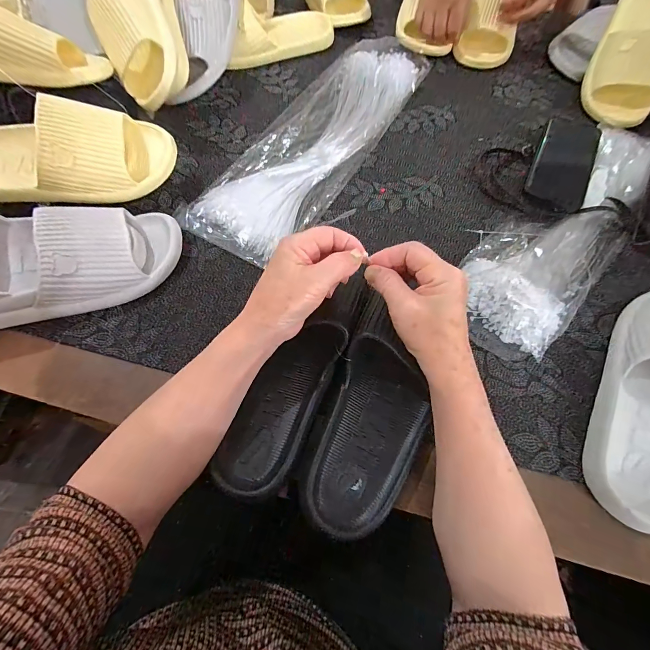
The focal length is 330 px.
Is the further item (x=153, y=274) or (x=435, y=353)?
(x=153, y=274)

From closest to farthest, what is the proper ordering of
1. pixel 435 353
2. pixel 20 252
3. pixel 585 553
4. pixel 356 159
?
1. pixel 435 353
2. pixel 585 553
3. pixel 20 252
4. pixel 356 159

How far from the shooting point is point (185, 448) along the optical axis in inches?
11.11

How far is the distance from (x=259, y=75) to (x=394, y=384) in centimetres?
56.3

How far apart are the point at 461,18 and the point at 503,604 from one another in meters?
0.786

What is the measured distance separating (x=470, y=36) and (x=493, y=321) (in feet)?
1.816

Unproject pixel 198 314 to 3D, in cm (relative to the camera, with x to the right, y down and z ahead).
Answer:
(-14.6, -1.2, 38.2)

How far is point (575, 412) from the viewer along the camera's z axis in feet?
1.137

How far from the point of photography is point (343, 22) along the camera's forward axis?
59.0 centimetres

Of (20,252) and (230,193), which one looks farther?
(230,193)

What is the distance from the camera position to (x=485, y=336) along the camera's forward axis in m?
0.380

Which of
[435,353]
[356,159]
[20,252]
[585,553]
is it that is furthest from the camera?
[356,159]

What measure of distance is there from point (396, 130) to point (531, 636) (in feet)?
1.954

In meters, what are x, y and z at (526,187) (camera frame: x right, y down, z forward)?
(0.282, -0.193, 0.462)

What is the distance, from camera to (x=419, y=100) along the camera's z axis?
0.553 m

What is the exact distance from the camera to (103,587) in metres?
0.240

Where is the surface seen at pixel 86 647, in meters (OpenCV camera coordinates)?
(-0.163, 0.221, 0.226)

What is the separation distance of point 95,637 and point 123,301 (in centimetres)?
29.3

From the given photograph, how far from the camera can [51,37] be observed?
37.7cm

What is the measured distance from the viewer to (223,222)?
41.6 centimetres

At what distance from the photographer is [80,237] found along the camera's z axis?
35.1cm

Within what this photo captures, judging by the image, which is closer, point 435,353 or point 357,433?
point 435,353

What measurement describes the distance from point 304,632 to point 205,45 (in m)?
0.759
